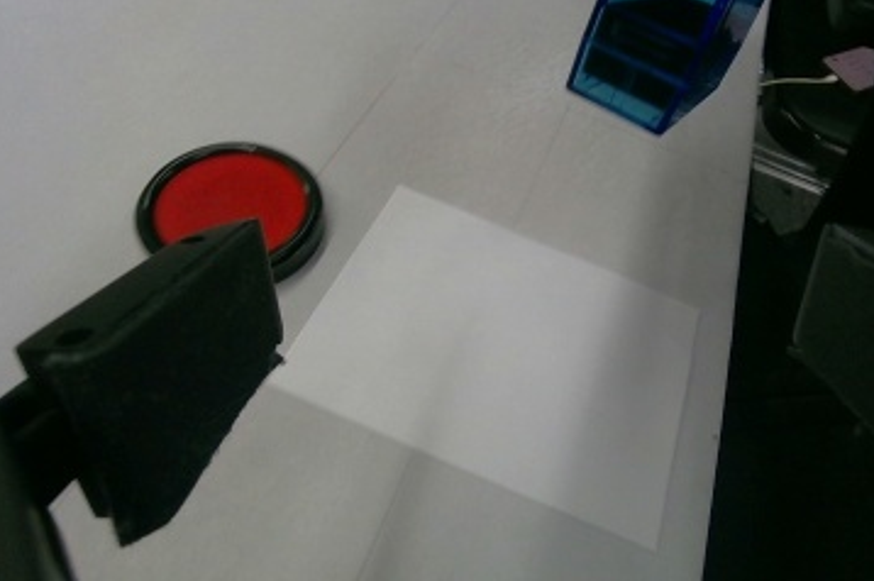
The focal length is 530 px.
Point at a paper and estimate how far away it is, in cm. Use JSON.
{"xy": [487, 347], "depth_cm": 21.2}
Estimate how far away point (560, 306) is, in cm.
22.8
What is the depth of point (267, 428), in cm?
18.2
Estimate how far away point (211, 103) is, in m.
0.251
